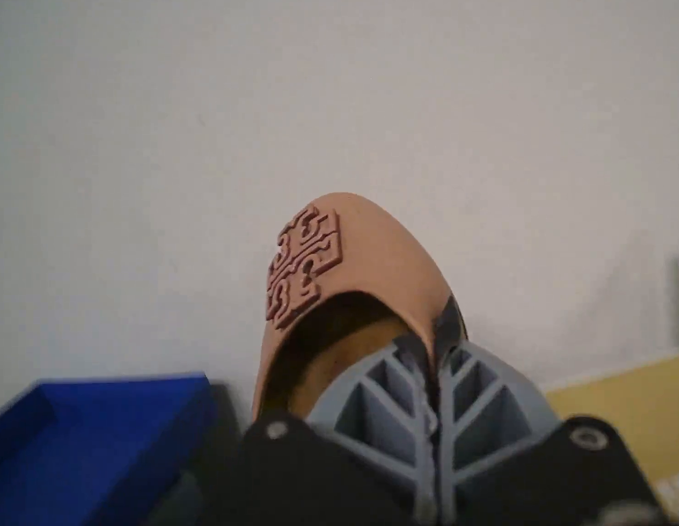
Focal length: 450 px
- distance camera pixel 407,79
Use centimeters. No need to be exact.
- 28 cm.
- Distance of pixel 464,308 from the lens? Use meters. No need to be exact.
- 0.32 m.
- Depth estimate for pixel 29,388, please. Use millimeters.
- 392 mm.
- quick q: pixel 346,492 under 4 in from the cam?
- Yes.
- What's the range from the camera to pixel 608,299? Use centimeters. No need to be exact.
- 31 cm.
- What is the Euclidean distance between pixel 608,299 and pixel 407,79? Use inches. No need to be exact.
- 9 in.
